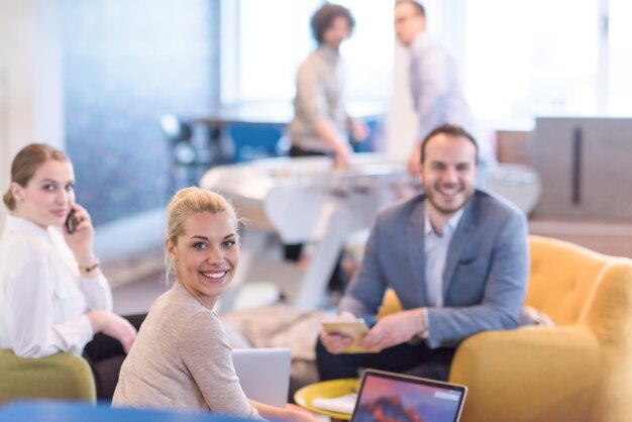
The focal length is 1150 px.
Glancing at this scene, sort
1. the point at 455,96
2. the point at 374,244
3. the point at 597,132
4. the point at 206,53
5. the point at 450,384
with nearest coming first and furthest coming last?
the point at 450,384 < the point at 374,244 < the point at 455,96 < the point at 597,132 < the point at 206,53

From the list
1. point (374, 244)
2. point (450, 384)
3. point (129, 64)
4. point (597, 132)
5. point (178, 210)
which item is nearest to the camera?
point (178, 210)

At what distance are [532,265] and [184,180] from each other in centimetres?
617

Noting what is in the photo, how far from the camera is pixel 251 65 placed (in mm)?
11312

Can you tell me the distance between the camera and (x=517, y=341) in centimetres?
322

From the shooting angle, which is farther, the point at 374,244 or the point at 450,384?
the point at 374,244

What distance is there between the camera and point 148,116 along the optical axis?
30.7 ft

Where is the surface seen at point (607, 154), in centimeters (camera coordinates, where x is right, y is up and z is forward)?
(153, 29, 605)

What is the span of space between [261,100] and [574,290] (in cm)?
794

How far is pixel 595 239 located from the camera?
18.6 ft

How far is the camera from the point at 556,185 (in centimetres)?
609

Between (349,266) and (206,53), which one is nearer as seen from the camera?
(349,266)

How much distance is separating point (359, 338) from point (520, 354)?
1.52ft

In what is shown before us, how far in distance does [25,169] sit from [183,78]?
23.5ft

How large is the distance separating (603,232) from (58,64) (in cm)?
371

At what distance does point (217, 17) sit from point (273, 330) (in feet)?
23.2

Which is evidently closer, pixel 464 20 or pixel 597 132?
pixel 597 132

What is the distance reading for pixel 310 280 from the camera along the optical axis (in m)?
5.77

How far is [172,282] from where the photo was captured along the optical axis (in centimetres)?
277

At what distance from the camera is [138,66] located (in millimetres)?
9133

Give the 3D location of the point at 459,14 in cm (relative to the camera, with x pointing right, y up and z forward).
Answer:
(123, 167, 983)

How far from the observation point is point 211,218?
2418mm

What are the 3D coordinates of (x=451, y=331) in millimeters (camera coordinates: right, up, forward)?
(388, -344, 3293)
